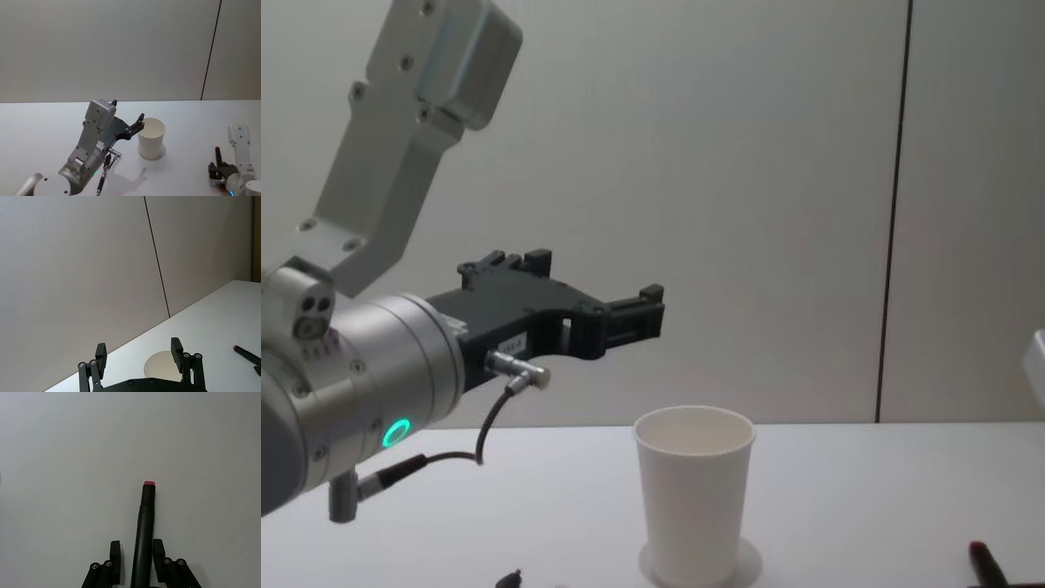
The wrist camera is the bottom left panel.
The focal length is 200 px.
Of the pen located at (x=145, y=519) and the surface at (x=210, y=436), the one in front from the camera's view is the pen located at (x=145, y=519).
The photo places the surface at (x=27, y=504) at a depth of 17 cm.
Weighing the surface at (x=142, y=397) against the surface at (x=139, y=571) for camera distance, the nearer is the surface at (x=139, y=571).
Taking depth into account, the pen located at (x=145, y=519) and the surface at (x=27, y=504) are 11 cm apart.
